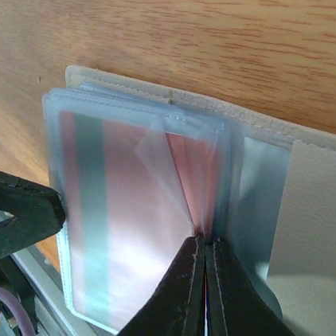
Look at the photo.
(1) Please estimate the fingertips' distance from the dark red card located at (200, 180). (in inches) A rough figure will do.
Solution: The gap from the gripper tips to the dark red card located at (200, 180) is around 1 in.
